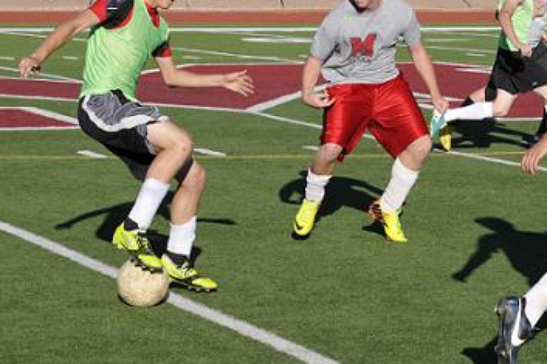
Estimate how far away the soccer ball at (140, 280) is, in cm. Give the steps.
Opposite edges: (116, 283), (170, 283)
Real size ≈ 28.5 cm
Apparent size = 170 − 116 = 54 px
Focal length ≈ 1540 px
Distance from the camera = focal length × real size / apparent size = 1540 × 28.5 / 54 = 812.8 cm
